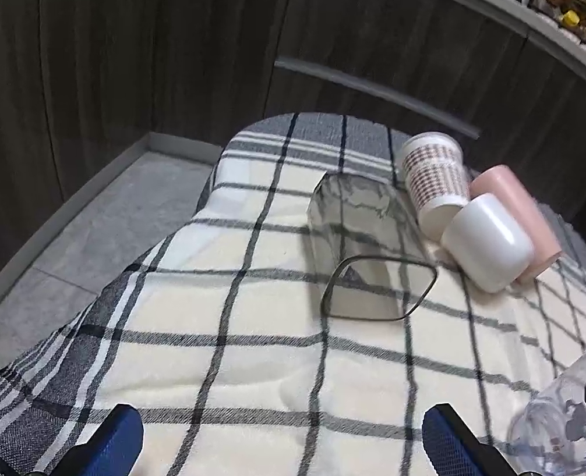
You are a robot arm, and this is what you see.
> Point x=272, y=147 nearer to the lens than point x=477, y=422?
No
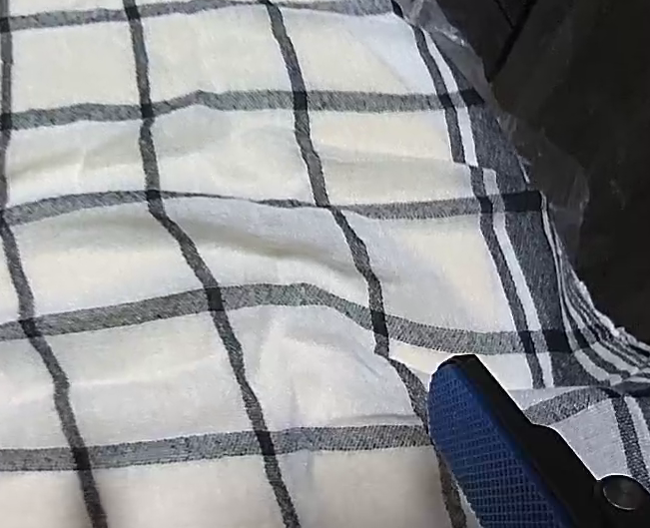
> Point x=448, y=514 nearer to the lens than point x=467, y=454?
No
